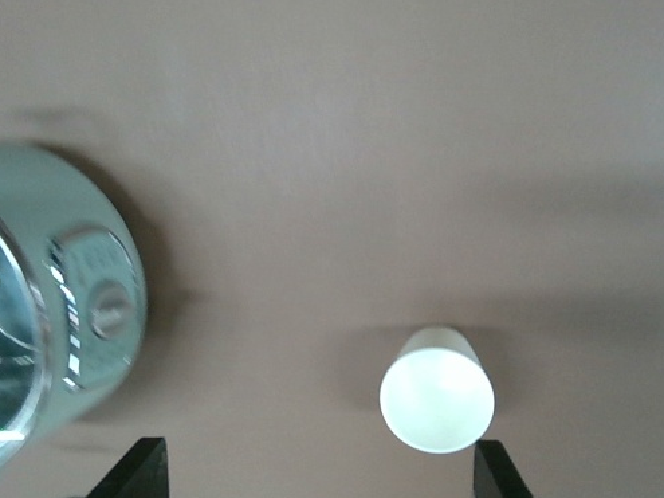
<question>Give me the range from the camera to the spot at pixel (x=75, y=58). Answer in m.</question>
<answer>0.447 m</answer>
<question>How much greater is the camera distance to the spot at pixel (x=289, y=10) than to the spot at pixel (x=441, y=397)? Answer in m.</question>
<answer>0.058 m</answer>
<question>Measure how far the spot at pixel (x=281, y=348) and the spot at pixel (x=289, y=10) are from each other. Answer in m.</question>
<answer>0.274 m</answer>
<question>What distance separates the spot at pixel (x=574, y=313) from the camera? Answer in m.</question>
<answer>0.398 m</answer>
